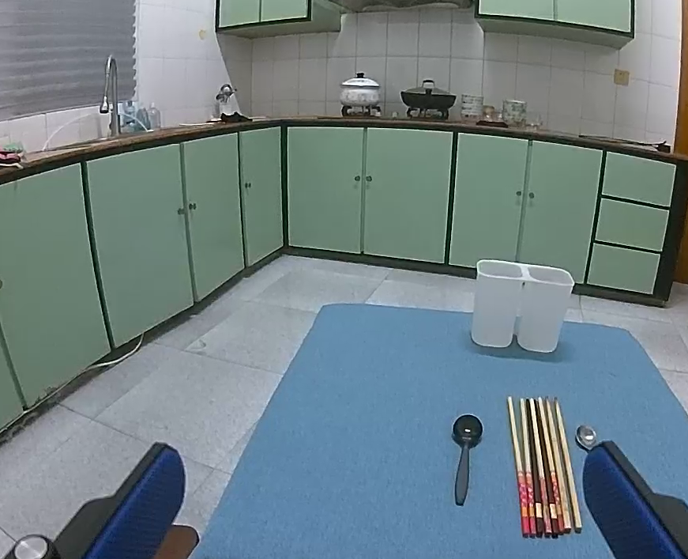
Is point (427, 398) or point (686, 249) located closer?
point (427, 398)

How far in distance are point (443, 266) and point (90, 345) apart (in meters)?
1.742

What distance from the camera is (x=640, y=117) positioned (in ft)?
7.545

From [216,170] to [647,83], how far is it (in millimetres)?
2360

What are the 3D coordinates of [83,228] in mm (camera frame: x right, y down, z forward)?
(-862, -178, 1435)

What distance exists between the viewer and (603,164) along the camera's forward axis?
2015 mm

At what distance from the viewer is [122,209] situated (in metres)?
1.593

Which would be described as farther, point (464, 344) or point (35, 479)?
point (35, 479)

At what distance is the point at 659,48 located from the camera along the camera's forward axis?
2111mm

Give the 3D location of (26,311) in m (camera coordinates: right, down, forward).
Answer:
(-0.970, 0.078, 1.246)

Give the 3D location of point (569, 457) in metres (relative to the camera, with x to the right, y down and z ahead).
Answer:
(0.258, 0.203, 0.488)

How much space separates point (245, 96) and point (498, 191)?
6.005 feet

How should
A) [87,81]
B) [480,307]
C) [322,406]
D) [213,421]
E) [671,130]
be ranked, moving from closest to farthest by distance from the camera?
1. [322,406]
2. [480,307]
3. [213,421]
4. [87,81]
5. [671,130]

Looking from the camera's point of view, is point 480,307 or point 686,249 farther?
point 686,249

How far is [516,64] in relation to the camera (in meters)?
2.489

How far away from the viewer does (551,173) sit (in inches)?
83.96

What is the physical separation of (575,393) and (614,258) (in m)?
1.850

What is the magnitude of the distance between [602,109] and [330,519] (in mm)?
2732

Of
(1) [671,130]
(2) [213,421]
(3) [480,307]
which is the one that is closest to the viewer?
(3) [480,307]

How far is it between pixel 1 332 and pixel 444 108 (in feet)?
7.496

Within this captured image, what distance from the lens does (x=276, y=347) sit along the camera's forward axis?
5.874ft

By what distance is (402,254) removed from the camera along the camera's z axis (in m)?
2.573

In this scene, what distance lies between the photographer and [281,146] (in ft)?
8.550
